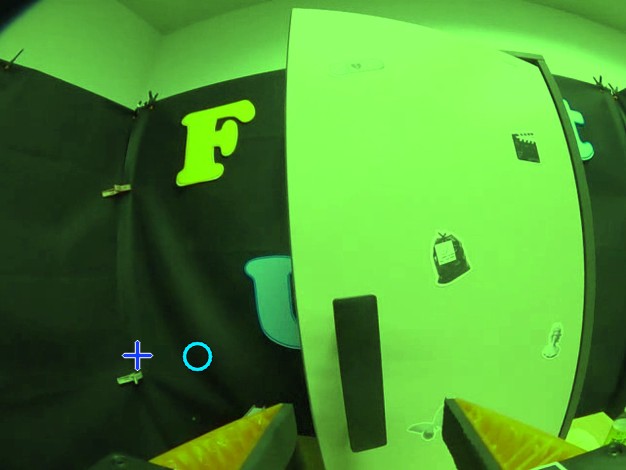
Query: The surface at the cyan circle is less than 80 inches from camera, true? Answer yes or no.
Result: Yes.
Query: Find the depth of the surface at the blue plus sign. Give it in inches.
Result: 36.3 inches.
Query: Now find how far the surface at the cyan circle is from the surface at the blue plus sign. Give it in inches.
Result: 9.3 inches.
